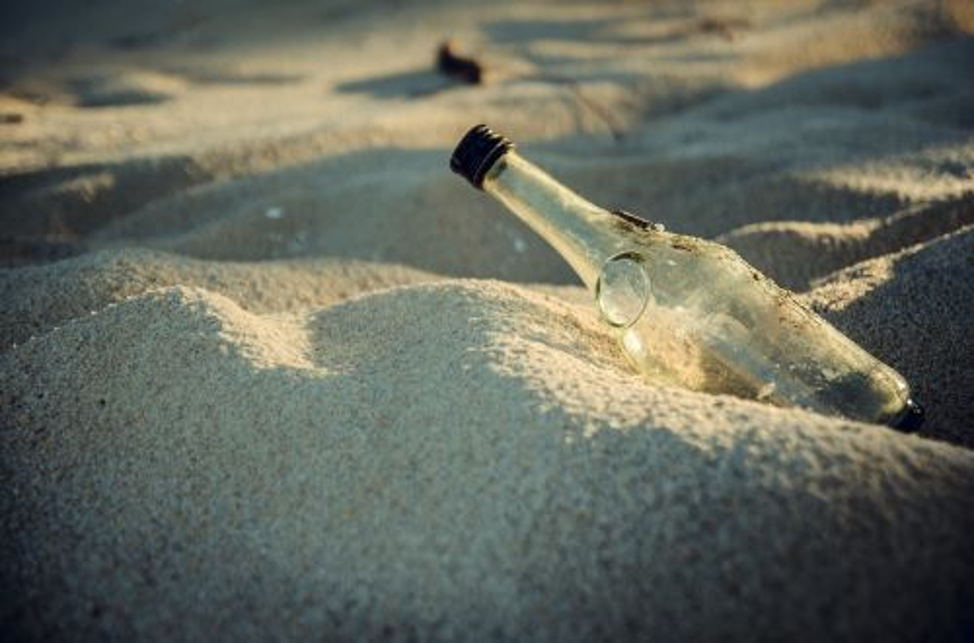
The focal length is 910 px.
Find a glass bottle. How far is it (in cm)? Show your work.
Position in the image: (692, 301)
Opposite edges: (454, 156), (910, 429)
Span in pixels = √((910 - 454)² + (429 - 156)²) = 531 px
True span ≈ 18.7 cm
Depth = focal length · true span / span in pixels = 910 · 18.7 / 531 = 32.0 cm
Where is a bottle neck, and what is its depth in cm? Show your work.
Position in the image: (554, 215)
Opposite edges: (495, 162), (606, 260)
Span in pixels = √((606 - 495)² + (260 - 162)²) = 148 px
True span ≈ 5.8 cm
Depth = focal length · true span / span in pixels = 910 · 5.8 / 148 = 35.7 cm
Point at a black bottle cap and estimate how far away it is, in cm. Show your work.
Position in the image: (478, 154)
Opposite edges: (460, 174), (495, 133)
Span in pixels = √((495 - 460)² + (174 - 133)²) = 54 px
True span ≈ 2.0 cm
Depth = focal length · true span / span in pixels = 910 · 2.0 / 54 = 33.7 cm
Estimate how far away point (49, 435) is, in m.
0.299
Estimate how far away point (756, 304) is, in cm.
31.4
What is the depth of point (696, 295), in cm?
31.9
